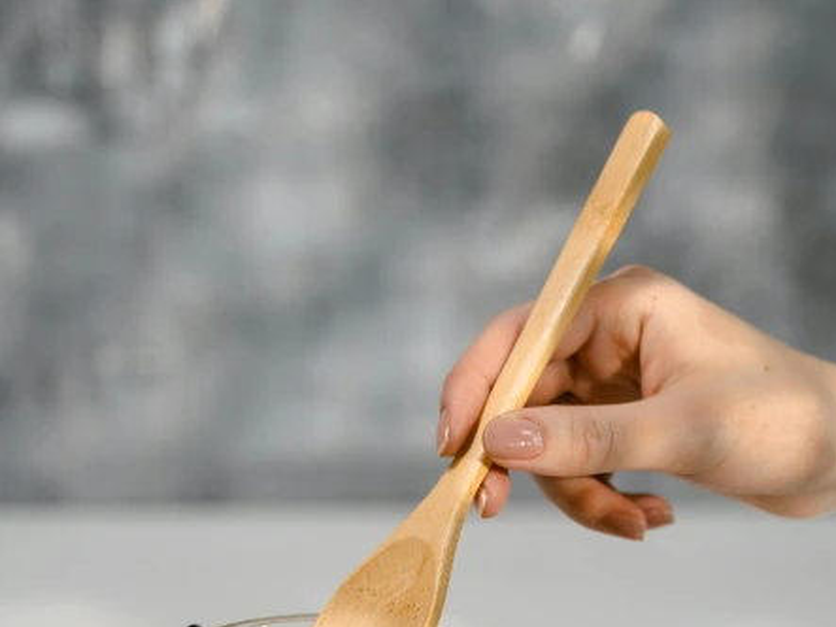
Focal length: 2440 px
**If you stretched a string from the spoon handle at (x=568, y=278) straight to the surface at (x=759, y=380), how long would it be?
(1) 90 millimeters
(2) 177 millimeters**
1

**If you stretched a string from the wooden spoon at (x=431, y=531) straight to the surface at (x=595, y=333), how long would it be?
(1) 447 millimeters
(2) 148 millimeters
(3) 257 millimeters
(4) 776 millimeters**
2

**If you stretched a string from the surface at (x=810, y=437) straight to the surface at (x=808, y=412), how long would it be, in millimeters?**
8 millimeters.

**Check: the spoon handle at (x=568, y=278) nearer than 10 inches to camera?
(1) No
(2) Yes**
1

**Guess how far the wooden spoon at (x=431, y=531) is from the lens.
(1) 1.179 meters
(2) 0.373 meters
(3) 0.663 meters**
3

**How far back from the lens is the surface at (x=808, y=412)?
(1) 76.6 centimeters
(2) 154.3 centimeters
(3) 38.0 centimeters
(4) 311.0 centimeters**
1

